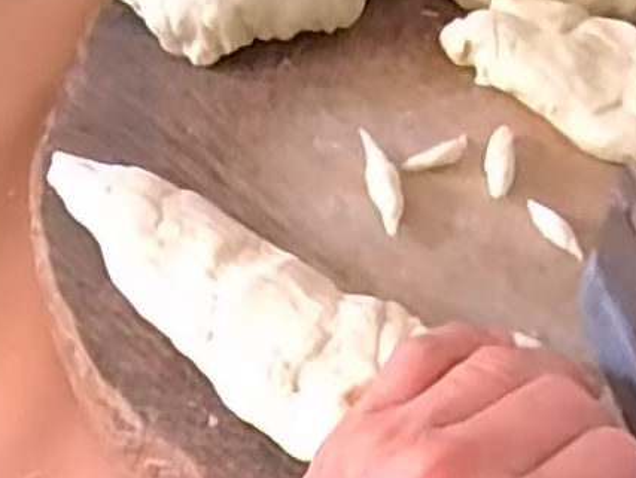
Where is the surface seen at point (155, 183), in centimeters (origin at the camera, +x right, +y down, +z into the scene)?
(-5.1, -1.7, 31.2)

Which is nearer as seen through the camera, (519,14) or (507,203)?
(507,203)

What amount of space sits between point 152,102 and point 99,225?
71mm

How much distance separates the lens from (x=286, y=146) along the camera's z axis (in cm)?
35.5

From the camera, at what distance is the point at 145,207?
1.002 ft

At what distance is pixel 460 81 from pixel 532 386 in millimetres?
161

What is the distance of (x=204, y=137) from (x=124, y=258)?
69 millimetres

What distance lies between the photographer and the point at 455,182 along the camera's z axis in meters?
0.347

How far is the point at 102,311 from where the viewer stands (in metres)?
0.308

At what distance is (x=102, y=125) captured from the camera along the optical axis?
1.170ft

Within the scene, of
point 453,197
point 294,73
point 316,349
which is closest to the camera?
point 316,349

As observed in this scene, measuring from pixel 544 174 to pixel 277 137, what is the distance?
0.094 metres

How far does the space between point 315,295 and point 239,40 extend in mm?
123

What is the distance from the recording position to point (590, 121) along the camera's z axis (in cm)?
35.5

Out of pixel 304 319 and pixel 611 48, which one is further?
pixel 611 48

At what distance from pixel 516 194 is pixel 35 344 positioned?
0.574ft

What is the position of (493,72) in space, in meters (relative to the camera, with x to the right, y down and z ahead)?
(0.064, -0.061, 0.373)

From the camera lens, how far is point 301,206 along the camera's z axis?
33.9 centimetres

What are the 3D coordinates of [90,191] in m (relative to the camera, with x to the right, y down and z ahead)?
(-0.073, -0.015, 0.314)

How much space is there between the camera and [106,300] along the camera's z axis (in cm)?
31.0

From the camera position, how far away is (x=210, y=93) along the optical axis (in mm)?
368

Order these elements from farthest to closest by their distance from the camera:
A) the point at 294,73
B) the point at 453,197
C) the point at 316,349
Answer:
the point at 294,73, the point at 453,197, the point at 316,349

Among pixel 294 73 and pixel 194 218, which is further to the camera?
pixel 294 73
